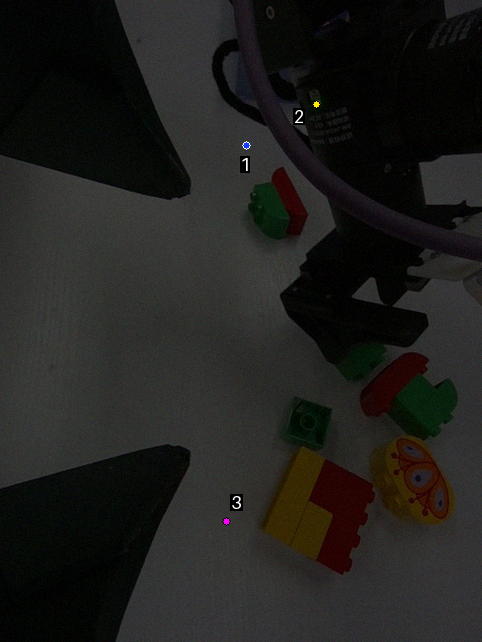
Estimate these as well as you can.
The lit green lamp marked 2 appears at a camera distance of 21 centimeters.
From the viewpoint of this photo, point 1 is 46 centimeters away.
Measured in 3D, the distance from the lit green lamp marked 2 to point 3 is 28 centimeters.
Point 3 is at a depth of 30 centimeters.
